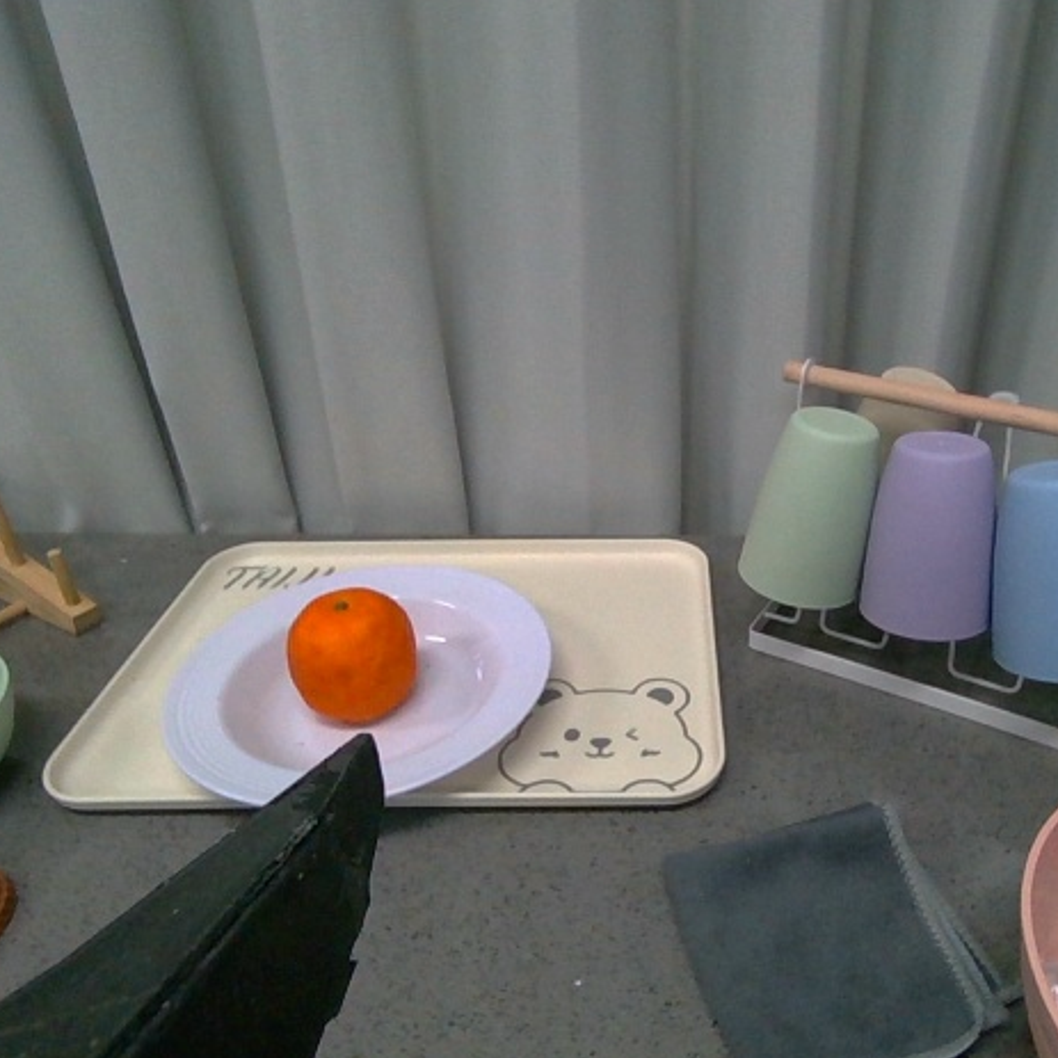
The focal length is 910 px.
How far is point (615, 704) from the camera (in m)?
0.569
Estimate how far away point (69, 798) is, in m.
0.487
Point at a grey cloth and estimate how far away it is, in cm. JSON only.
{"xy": [823, 944], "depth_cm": 41.1}
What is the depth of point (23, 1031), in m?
0.061
